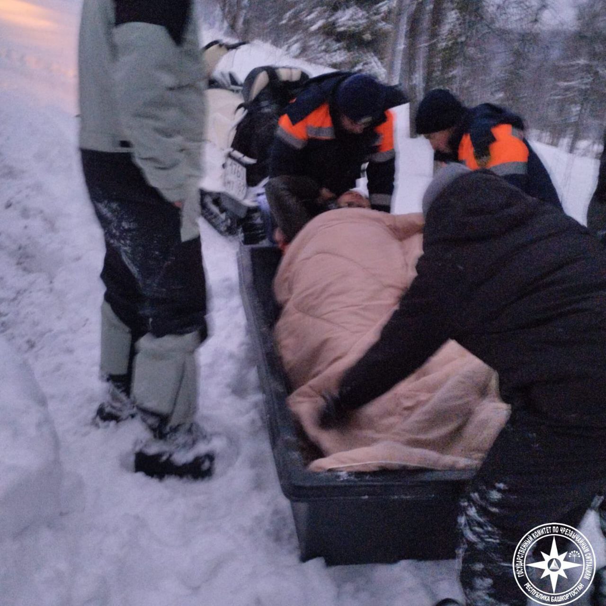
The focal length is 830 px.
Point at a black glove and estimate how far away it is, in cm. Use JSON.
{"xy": [332, 412], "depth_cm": 242.0}
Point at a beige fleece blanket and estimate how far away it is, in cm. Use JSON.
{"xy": [348, 323], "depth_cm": 288.9}
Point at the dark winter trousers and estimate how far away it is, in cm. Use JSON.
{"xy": [145, 251], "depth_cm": 233.2}
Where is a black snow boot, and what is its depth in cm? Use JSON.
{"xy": [175, 453], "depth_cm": 255.8}
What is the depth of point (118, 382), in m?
2.683
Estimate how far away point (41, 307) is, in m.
3.463
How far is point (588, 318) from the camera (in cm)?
193.6
